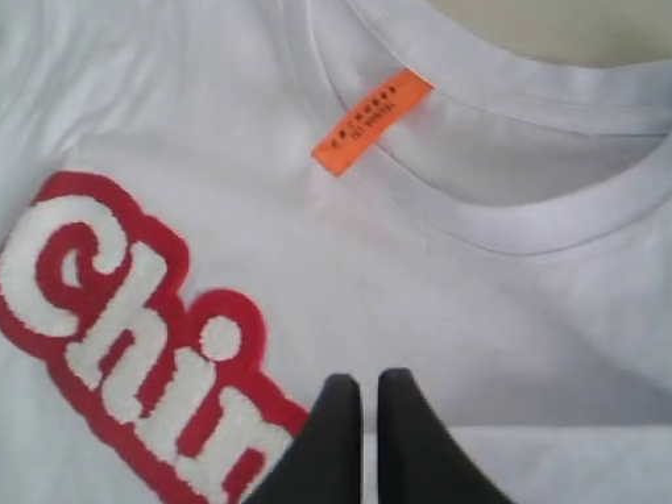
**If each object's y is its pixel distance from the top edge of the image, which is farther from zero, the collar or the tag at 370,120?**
the collar

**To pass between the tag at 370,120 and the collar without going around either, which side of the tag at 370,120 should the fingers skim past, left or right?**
right

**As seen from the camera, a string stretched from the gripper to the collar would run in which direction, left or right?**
right

